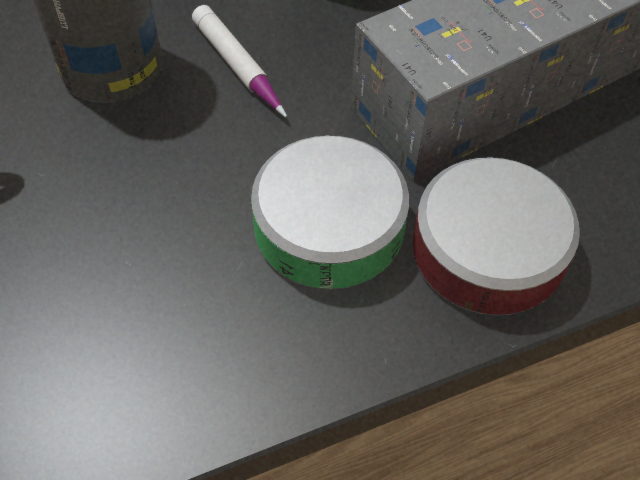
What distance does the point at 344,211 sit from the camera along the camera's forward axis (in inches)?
16.59

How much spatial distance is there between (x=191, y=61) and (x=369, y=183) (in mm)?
172

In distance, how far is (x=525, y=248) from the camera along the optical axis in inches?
16.14

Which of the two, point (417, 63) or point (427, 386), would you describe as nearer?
point (427, 386)

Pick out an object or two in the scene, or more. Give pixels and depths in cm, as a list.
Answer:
- can [494,235]: 41.4 cm

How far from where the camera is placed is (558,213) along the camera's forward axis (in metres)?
0.42

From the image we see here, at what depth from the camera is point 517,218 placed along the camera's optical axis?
0.42m

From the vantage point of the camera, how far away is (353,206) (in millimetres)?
423

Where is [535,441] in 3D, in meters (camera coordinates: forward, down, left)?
(1.244, 0.312, -0.334)

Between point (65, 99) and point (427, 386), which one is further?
point (65, 99)

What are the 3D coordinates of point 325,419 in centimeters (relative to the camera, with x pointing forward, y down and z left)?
(39.5, 8.8, -0.3)

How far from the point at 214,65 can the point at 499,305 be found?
24.8 centimetres

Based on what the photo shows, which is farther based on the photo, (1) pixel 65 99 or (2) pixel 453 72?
(1) pixel 65 99

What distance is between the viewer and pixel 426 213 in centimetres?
42.1

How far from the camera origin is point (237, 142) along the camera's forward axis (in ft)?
1.61

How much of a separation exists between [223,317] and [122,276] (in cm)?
6.2

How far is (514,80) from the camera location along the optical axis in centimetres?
45.1

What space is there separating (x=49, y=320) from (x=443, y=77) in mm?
245
